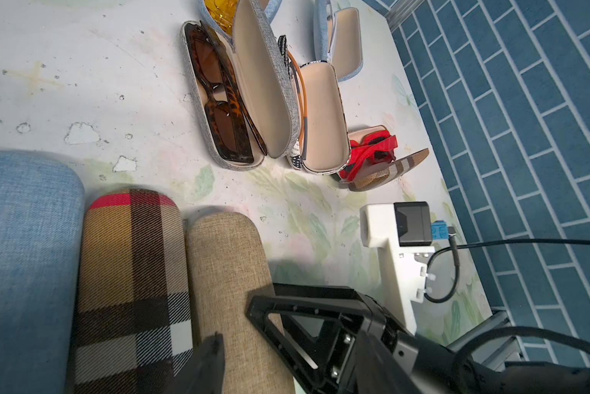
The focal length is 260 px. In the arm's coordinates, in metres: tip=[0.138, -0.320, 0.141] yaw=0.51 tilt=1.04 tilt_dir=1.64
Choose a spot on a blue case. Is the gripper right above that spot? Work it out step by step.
Blue case: at (2, 243)
Going straight down, the gripper lands at: (197, 326)
Offset right in the image ≈ -0.107 m
Offset up in the image ≈ 0.039 m
Image right, in the arm's axes = (cos(yaw), sin(yaw)) = (cos(0.51), sin(0.51)) = (0.873, 0.488)
Image up, in the arm's axes = (-sin(yaw), cos(yaw)) = (-0.488, 0.873)
Move = offset right · image right + offset up · image up = -0.107 · (0.873, 0.488) + 0.039 · (-0.488, 0.873) = (-0.112, -0.018) m
Goal = tip + move = (0.138, -0.320) + (-0.112, -0.018) = (0.026, -0.338) m
Distance to move = √((-0.112)² + (-0.018)²) = 0.113 m
Lined up (within 0.02 m)? 0.113 ≥ 0.02, so no
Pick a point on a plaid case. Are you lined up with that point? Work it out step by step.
Plaid case: at (129, 263)
Going straight down, the gripper lands at: (197, 326)
Offset right in the image ≈ -0.048 m
Offset up in the image ≈ 0.035 m
Image right, in the arm's axes = (cos(yaw), sin(yaw)) = (cos(0.51), sin(0.51)) = (0.873, 0.488)
Image up, in the arm's axes = (-sin(yaw), cos(yaw)) = (-0.488, 0.873)
Move = offset right · image right + offset up · image up = -0.048 · (0.873, 0.488) + 0.035 · (-0.488, 0.873) = (-0.059, 0.007) m
Goal = tip + move = (0.138, -0.320) + (-0.059, 0.007) = (0.079, -0.313) m
Distance to move = √((-0.059)² + 0.007²) = 0.059 m
Lined up (within 0.02 m)? 0.059 ≥ 0.02, so no
